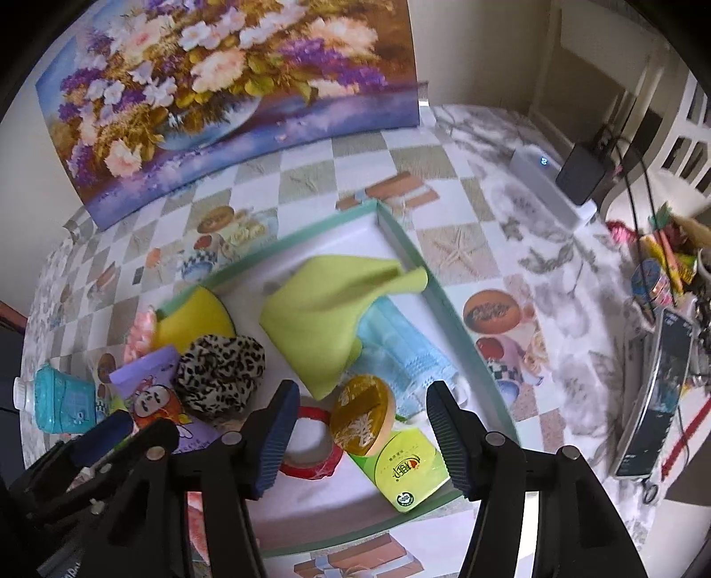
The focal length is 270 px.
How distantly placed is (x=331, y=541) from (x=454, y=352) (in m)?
0.17

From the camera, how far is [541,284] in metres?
0.21

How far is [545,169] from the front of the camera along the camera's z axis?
225mm

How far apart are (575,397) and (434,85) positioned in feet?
1.50

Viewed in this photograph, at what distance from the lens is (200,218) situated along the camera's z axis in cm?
28.1

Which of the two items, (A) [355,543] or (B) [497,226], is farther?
(B) [497,226]

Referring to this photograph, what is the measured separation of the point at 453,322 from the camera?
0.613 feet

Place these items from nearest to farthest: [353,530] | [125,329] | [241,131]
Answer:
[353,530], [125,329], [241,131]

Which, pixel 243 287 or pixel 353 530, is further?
pixel 243 287

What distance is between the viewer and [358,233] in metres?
0.24

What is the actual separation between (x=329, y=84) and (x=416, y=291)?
0.28m

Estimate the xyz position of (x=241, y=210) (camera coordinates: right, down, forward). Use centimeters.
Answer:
(-13.5, -11.6, 27.5)

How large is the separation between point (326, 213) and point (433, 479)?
24.5 cm

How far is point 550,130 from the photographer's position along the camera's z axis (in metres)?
0.29

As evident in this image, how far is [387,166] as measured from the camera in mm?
272

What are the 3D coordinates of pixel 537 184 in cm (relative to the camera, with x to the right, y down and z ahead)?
(20.1, -14.5, 23.5)

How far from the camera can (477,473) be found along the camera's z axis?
64 mm

